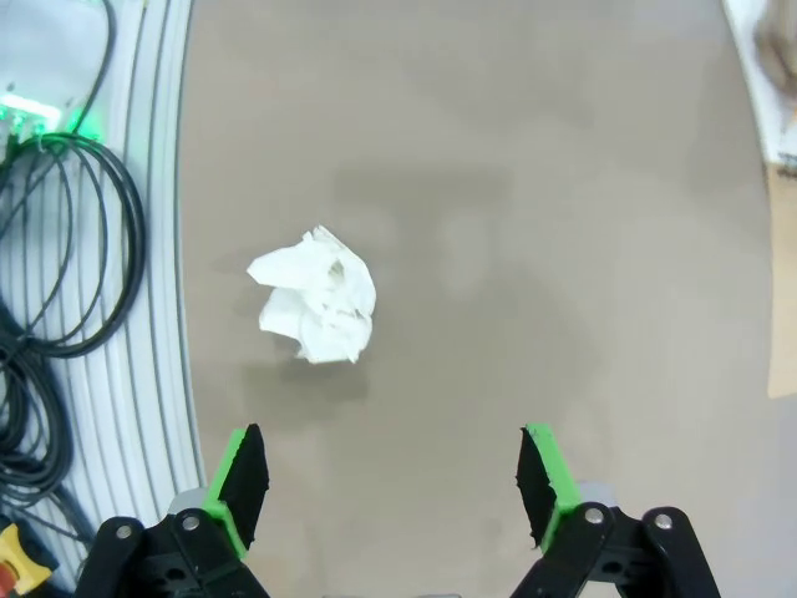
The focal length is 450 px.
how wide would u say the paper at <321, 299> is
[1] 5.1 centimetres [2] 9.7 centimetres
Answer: 1
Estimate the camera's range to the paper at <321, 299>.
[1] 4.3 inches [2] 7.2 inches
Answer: 2
